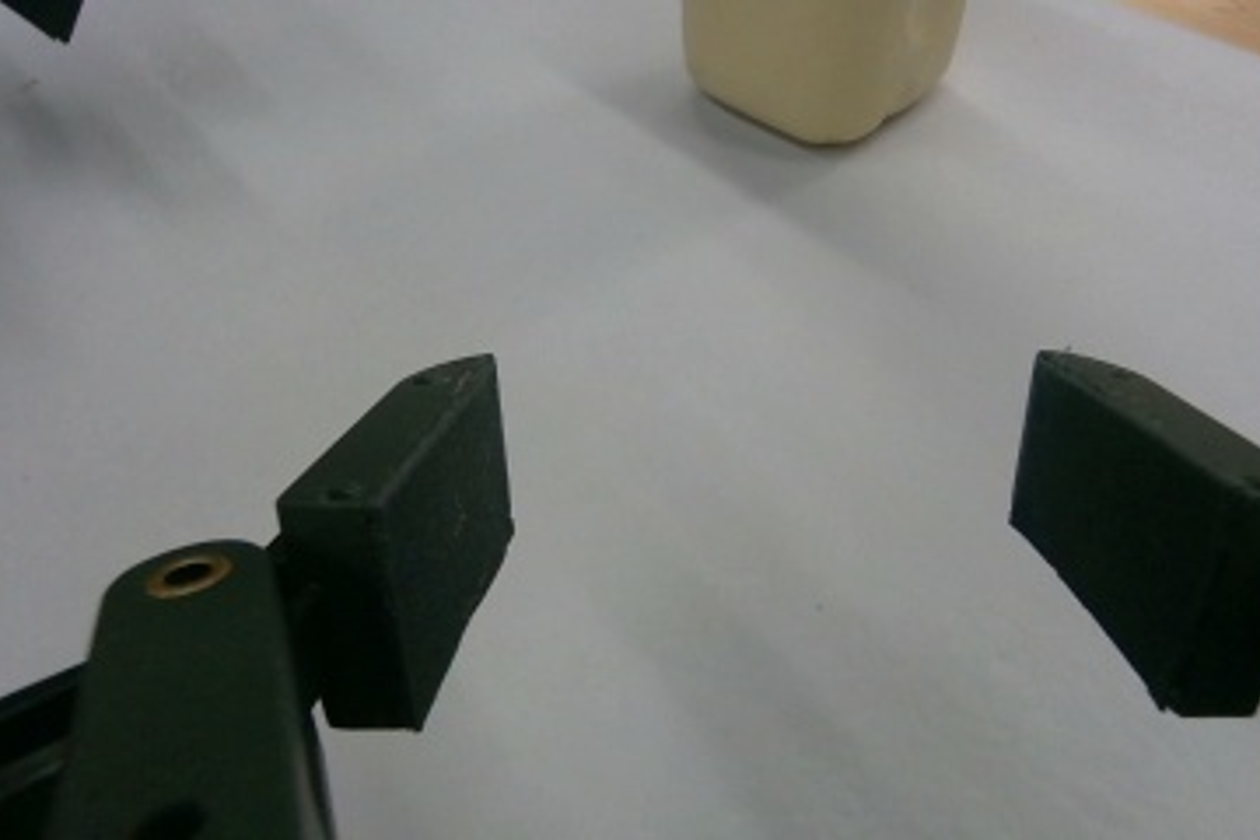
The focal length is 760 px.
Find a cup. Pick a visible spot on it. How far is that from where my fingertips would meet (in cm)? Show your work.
Where the fingertips would meet: pixel (769, 464), depth ≈ 11.2 cm
Cup: pixel (817, 57), depth ≈ 24.2 cm
Ahead = object depth - fingertip depth = 24.2 - 11.2 = 13.0 cm
Right of the fingertips ≈ 2.6 cm
Down from the fingertips ≈ -12.2 cm
Straight-line distance = √(ahead² + right² + down²) = √(13.0² + 2.6² + (-12.2)²) = 18.0 cm
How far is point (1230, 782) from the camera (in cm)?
14.9
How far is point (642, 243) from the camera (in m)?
0.249
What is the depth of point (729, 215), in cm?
25.6
